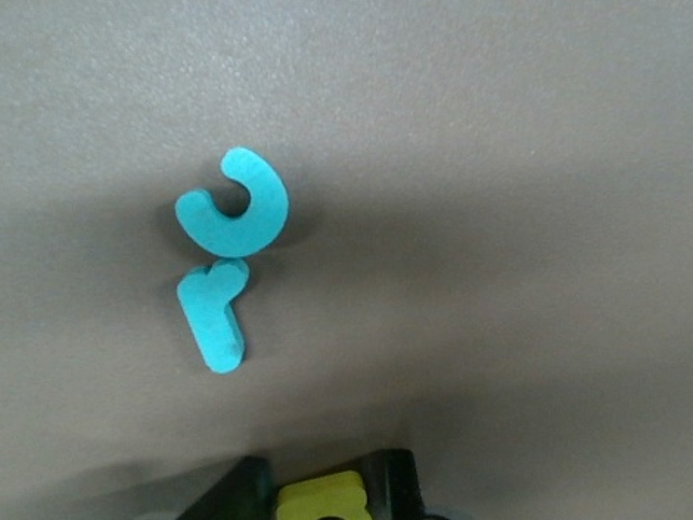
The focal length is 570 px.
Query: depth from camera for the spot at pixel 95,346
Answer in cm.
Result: The distance from the camera to the spot at pixel 95,346 comes out to 14.0 cm.
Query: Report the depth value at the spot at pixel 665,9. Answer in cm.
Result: As far as I can tell, the spot at pixel 665,9 is 13.9 cm from the camera.
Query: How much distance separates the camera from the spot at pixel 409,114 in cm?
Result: The camera depth at the spot at pixel 409,114 is 13.7 cm.
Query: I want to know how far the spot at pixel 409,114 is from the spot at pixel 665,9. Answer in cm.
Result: The distance from the spot at pixel 409,114 to the spot at pixel 665,9 is 6.9 cm.
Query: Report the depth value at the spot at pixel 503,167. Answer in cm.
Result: The range from the camera to the spot at pixel 503,167 is 14.2 cm.
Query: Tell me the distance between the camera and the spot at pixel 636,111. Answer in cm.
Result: Along the camera's viewing axis, the spot at pixel 636,111 is 14.3 cm out.
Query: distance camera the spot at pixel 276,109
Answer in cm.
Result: The range from the camera to the spot at pixel 276,109 is 13.4 cm.
